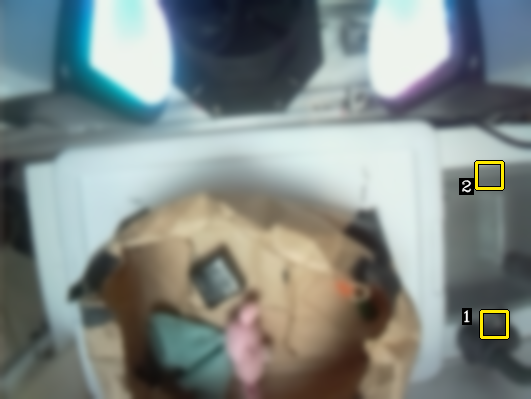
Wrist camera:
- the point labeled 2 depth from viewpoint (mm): 307
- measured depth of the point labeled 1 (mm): 321
